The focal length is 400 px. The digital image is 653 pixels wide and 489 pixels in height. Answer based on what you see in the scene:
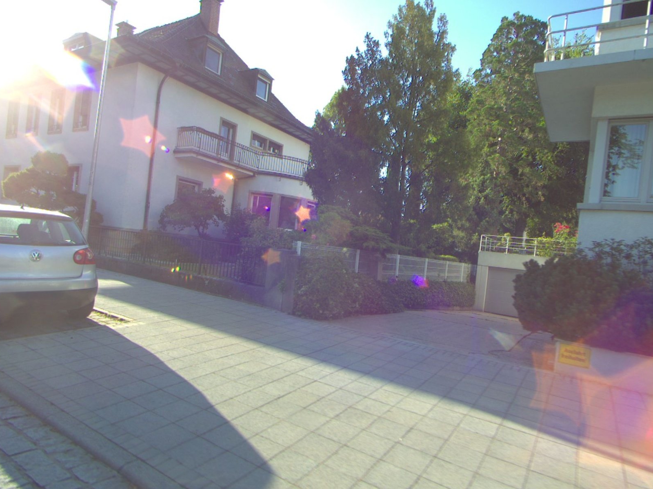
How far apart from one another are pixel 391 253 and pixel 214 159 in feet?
35.5

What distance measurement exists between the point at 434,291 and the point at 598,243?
7.00 m

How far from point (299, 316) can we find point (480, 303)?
47.4 ft

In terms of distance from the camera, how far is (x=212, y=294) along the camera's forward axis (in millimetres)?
8681

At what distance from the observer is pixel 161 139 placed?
17.2 meters

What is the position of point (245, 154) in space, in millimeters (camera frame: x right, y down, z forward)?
(-4176, -4503, 21252)

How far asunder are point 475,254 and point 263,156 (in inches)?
492

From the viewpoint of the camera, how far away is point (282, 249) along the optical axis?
306 inches

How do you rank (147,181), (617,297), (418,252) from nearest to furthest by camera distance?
(617,297) → (147,181) → (418,252)

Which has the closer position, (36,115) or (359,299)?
(359,299)

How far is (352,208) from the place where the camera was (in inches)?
533

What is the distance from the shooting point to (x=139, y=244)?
15325 mm

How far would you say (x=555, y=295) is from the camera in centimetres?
520

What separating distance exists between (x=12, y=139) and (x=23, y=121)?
133 cm

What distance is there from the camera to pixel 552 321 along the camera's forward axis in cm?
542

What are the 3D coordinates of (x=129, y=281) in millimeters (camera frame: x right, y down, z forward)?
(-4534, 834, 9449)

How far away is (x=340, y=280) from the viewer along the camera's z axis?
738cm

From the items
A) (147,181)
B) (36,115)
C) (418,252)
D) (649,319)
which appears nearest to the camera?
(649,319)

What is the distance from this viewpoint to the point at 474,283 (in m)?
19.6

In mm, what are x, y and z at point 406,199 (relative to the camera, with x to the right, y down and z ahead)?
(2701, -1463, 13519)

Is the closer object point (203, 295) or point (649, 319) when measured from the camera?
point (649, 319)

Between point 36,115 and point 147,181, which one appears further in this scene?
point 36,115

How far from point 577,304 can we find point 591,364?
0.77 m
